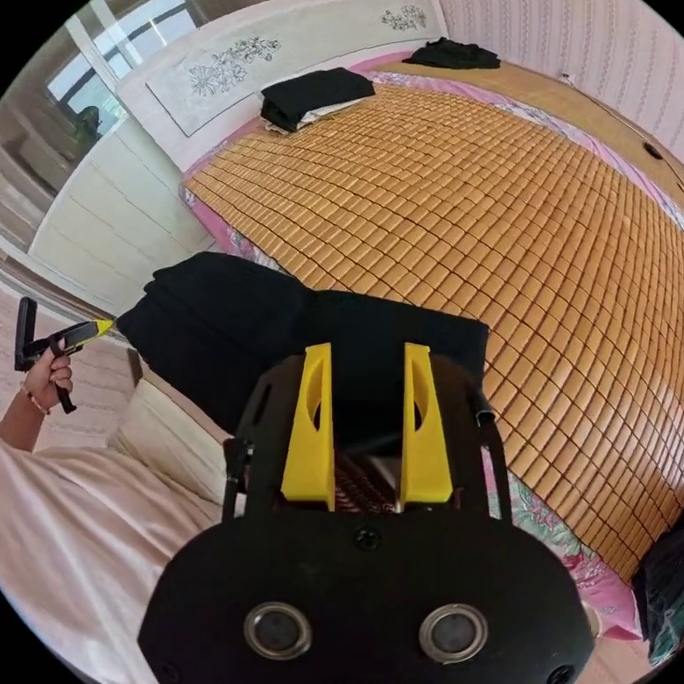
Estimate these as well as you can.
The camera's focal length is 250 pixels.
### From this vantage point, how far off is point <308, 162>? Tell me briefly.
46.3 cm.

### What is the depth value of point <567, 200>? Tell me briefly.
About 27.2 cm.

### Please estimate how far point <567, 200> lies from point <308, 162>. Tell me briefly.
Around 52.7 cm, point to point.

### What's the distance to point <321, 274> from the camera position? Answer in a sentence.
Point <321, 274> sits about 34.2 cm away.

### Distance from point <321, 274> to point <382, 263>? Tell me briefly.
Roughly 8.6 cm in a straight line.

